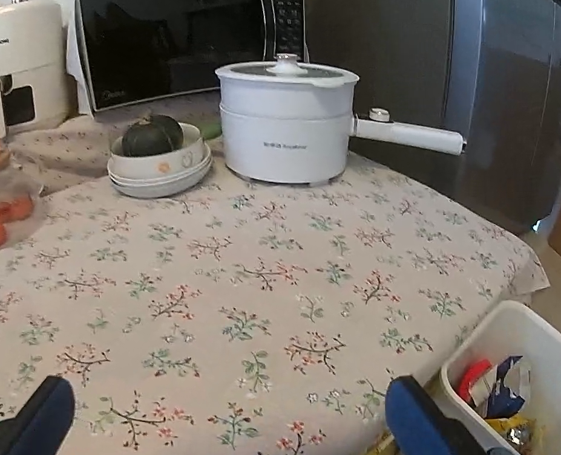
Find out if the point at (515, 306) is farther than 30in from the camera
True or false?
false
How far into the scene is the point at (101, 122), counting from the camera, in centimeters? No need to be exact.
approx. 63cm
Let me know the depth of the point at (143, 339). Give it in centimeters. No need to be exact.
approx. 32cm
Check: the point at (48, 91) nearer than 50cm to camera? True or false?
false
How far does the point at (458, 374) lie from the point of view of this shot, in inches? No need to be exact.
approx. 18in
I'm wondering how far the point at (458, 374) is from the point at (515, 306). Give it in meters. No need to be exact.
approx. 0.13m
